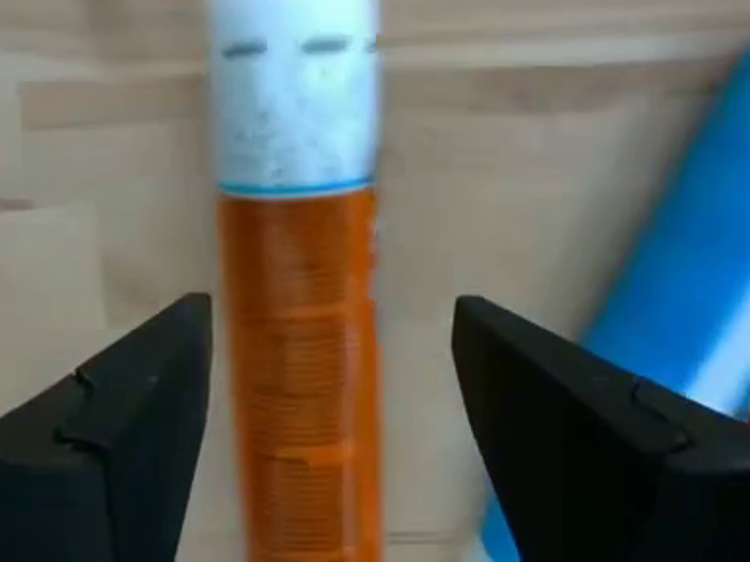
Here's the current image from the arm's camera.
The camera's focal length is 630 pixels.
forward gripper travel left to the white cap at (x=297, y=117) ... 6.3 centimeters
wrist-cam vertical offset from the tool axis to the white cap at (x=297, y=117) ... up: 2.5 centimeters
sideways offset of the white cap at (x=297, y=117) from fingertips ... left: 0.8 centimeters
